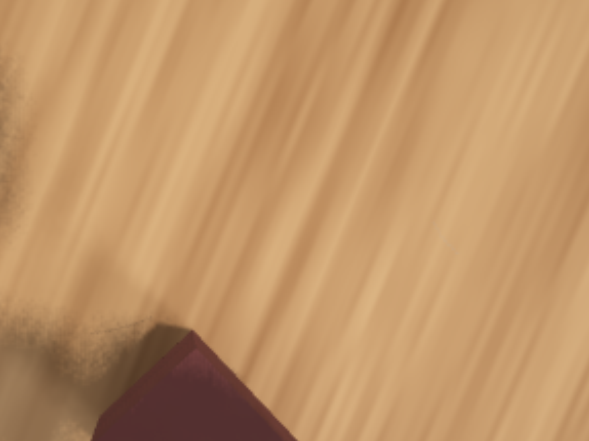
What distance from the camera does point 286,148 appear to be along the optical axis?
166 millimetres

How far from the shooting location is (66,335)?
6.16 inches

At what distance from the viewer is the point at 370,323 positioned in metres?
0.170

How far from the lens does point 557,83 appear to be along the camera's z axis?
0.178m

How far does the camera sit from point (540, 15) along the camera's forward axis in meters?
0.177

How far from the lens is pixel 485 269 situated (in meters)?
0.175
